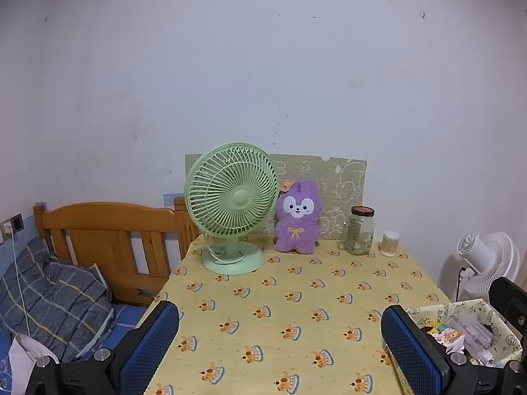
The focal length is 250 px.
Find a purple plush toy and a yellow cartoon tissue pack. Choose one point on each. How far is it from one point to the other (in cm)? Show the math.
Purple plush toy: pixel (299, 207), depth ~ 71.9 cm
Yellow cartoon tissue pack: pixel (431, 316), depth ~ 33.7 cm
Difference across the image ~ 29.2 cm
Depth difference = 71.9 - 33.7 = 38.2 cm
Total distance = sqrt(difference across the image**2 + depth difference**2) = sqrt(29.2**2 + 38.2**2) = 48.1 cm
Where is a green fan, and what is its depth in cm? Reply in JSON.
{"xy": [232, 182], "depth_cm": 49.7}
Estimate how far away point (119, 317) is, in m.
0.802
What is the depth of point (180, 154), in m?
0.739
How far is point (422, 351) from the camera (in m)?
0.068
